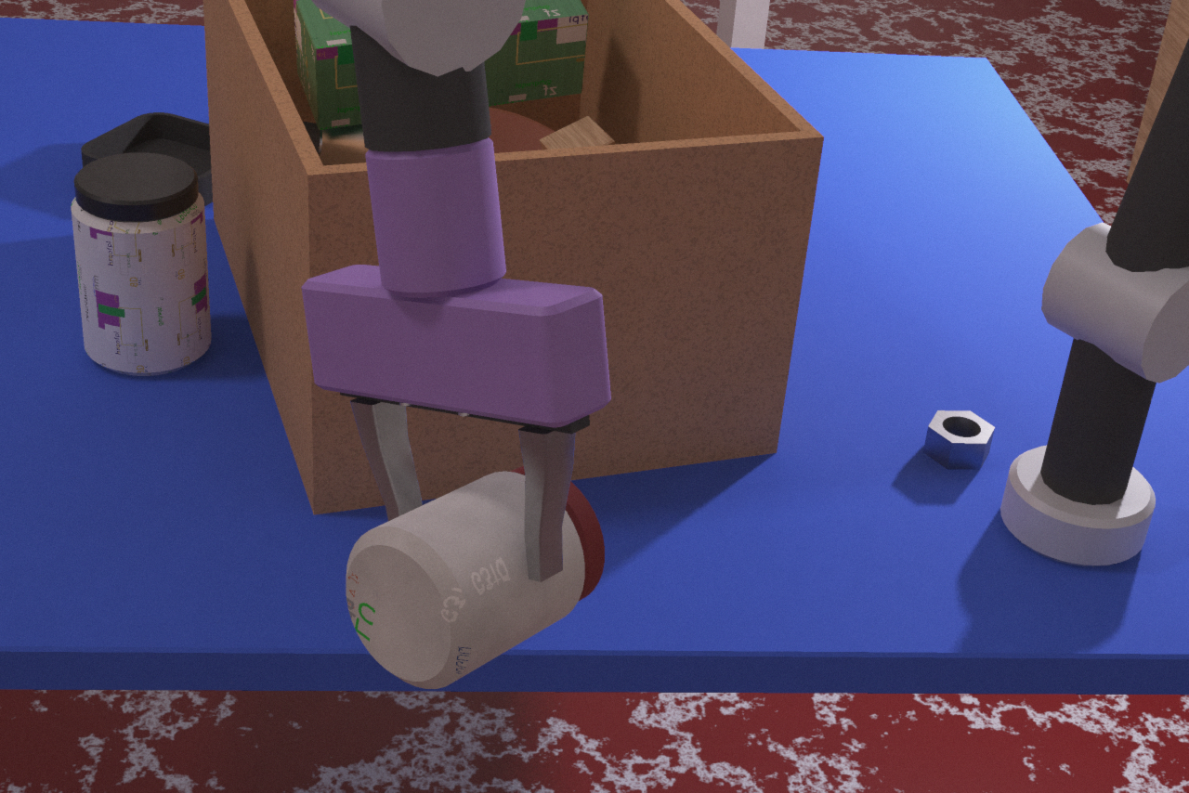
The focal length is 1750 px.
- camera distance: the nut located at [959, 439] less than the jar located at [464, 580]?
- No.
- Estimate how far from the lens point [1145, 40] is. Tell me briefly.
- Estimated at 153.3 inches.
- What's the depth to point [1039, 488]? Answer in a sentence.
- It's about 41.4 inches away.
